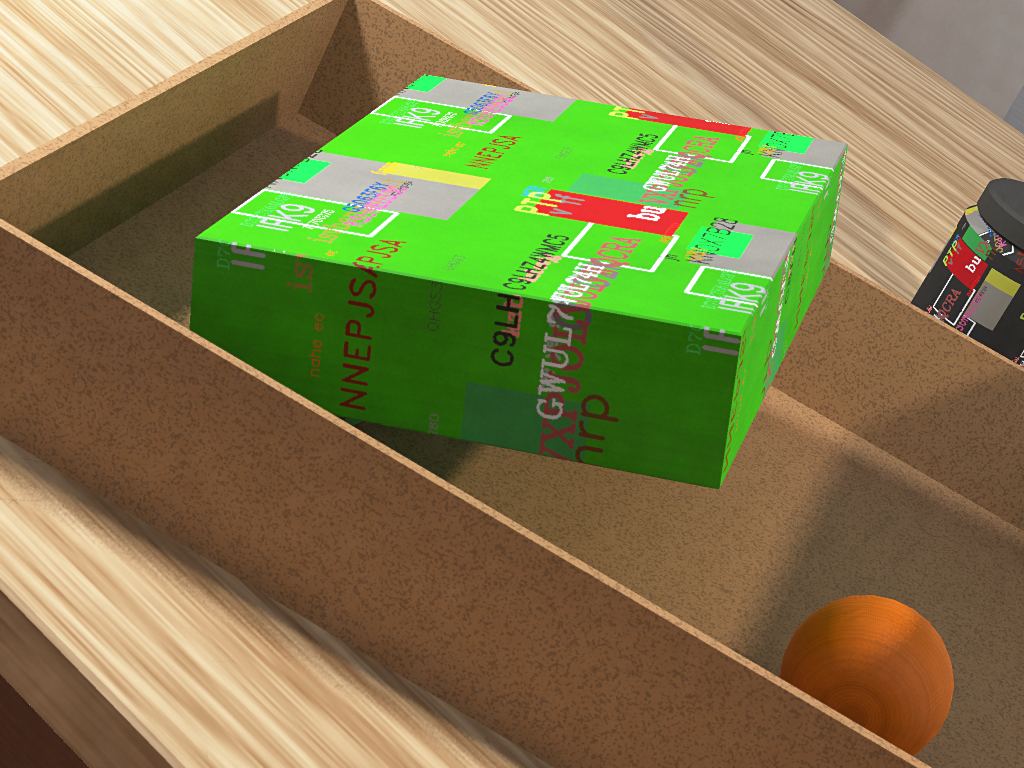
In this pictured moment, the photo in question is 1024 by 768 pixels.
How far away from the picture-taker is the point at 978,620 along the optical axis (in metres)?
1.134

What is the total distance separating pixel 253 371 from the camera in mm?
883

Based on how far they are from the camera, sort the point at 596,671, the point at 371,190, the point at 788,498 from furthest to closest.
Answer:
the point at 788,498, the point at 371,190, the point at 596,671

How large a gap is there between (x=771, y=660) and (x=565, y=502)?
11.0 centimetres

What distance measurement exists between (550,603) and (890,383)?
40.2 centimetres

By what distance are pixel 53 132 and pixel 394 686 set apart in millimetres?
374

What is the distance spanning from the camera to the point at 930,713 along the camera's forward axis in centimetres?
94.8

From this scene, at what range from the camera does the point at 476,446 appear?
1065mm

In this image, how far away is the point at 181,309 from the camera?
3.455ft

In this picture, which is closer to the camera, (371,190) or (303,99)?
(371,190)

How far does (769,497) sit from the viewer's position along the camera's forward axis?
3.758 ft

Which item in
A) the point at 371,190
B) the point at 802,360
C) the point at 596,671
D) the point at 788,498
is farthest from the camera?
the point at 802,360

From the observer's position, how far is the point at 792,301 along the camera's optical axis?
3.341 feet

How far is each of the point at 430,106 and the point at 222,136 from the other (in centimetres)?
11.1

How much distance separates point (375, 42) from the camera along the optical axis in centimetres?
125.2

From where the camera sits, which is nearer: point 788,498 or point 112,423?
point 112,423

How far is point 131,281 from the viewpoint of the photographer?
1.054m

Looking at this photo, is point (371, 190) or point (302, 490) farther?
point (371, 190)

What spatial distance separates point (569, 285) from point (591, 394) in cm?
4.1

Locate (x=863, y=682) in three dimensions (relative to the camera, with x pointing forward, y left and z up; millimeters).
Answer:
(940, -131, -112)

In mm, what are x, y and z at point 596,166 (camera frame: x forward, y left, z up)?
(1053, -35, 91)

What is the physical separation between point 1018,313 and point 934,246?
28.3cm

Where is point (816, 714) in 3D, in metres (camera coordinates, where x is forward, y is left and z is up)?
(0.859, -0.104, -0.113)
